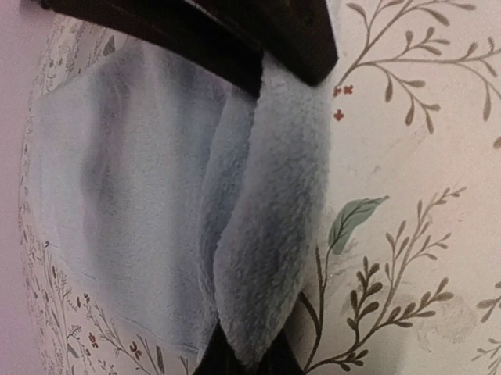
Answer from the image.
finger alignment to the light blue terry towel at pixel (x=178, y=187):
left: 0.033 meters; up: 0.034 meters
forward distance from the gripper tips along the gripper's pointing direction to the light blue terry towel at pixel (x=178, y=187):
0.045 meters
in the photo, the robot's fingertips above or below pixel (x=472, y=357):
above
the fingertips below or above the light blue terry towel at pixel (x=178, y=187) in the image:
below
